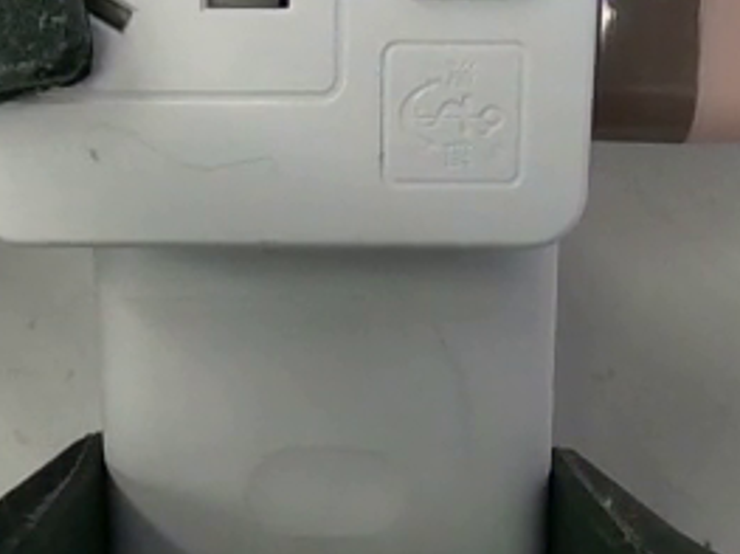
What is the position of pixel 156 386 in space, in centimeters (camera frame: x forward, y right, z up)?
(12.5, -2.4, -1.2)

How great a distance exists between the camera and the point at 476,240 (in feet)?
0.335

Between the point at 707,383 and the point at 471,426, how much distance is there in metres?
0.069

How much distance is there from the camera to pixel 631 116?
11.7 cm

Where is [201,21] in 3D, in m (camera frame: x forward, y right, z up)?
(0.098, -0.015, 0.022)

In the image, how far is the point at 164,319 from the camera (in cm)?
12.4

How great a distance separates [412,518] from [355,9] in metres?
0.059

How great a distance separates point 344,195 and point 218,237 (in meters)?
0.012

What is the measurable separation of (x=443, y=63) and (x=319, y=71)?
0.011 m

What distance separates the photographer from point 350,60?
9.9 centimetres

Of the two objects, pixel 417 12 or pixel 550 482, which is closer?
pixel 417 12

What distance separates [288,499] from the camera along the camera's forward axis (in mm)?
126

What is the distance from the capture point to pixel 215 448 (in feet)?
0.411

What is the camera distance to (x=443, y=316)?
0.123 m

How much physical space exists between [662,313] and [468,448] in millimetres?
69

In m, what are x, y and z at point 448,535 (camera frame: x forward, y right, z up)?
(0.127, 0.009, -0.030)

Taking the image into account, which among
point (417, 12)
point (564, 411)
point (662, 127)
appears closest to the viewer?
point (417, 12)

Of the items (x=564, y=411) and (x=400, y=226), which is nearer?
(x=400, y=226)

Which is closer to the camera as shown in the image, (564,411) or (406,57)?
(406,57)

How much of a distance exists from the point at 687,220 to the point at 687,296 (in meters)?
0.012

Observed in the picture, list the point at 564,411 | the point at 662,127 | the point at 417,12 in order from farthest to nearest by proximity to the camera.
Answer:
the point at 564,411 → the point at 662,127 → the point at 417,12

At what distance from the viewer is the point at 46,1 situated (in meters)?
0.093

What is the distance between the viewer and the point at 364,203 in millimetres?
101
